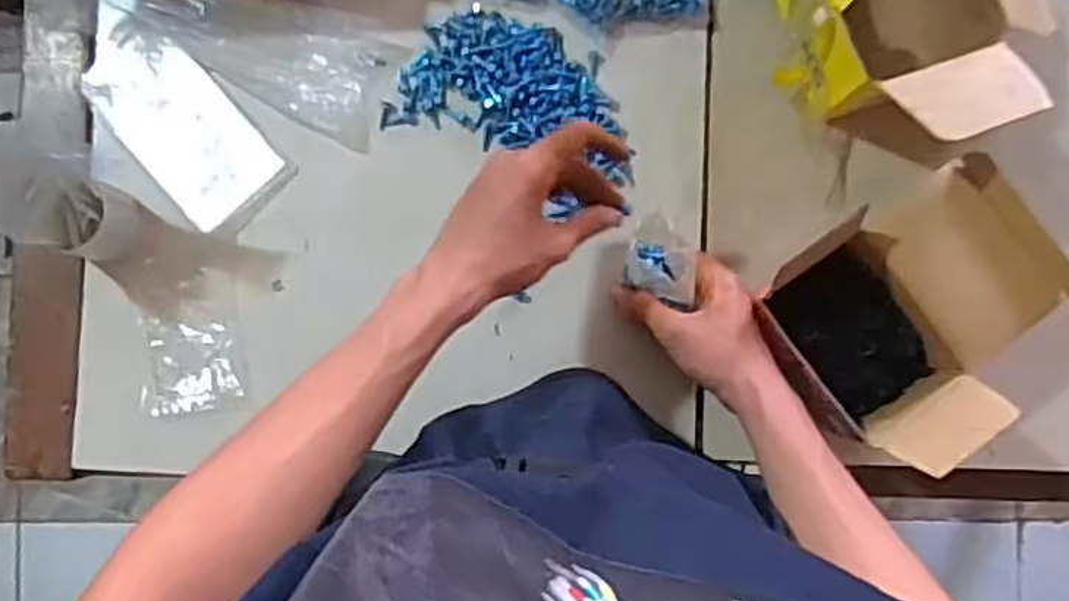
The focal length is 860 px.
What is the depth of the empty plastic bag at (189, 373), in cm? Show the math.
Edges: (143, 388), (247, 387)
True span ≈ 7.9 cm
Span in the image = sqrt((247 - 143)^2 + (388 - 387)^2) = 104 px
Depth = focal length * true span / span in the image = 860 * 7.9 / 104 = 65.3 cm
